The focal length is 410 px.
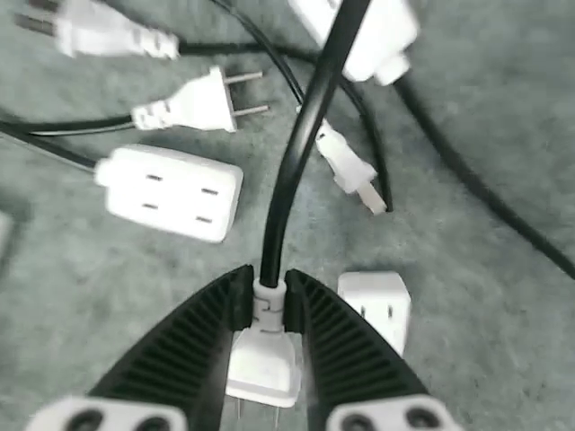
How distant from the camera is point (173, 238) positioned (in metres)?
0.189

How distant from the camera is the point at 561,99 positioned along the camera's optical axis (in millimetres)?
176

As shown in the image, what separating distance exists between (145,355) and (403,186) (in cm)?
13.4

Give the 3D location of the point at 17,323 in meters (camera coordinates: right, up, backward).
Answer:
(-0.129, -0.055, -0.199)

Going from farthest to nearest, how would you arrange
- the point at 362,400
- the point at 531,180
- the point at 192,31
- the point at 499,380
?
the point at 499,380, the point at 531,180, the point at 192,31, the point at 362,400

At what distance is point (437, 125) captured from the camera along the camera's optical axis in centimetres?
17.8

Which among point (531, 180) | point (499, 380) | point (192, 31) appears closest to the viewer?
point (192, 31)

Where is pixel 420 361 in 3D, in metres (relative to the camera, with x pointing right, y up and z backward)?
(0.071, -0.078, -0.211)

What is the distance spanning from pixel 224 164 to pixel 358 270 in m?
0.082

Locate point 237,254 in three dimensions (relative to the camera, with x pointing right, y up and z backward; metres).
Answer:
(-0.021, -0.021, -0.192)

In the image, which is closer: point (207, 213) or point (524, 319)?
point (207, 213)

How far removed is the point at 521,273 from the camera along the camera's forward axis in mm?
199

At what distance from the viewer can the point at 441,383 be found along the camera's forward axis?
21.5 centimetres

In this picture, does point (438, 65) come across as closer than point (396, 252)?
Yes

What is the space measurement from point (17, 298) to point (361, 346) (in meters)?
0.176

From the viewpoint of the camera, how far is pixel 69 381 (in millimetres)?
209

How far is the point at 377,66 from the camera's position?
0.157m

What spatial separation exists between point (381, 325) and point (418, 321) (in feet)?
0.113

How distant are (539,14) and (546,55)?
0.017 metres

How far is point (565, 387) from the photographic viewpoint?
0.218 meters

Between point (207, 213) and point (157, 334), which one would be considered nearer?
point (157, 334)

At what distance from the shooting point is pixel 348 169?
7.02 inches

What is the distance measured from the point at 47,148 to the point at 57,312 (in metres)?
0.080
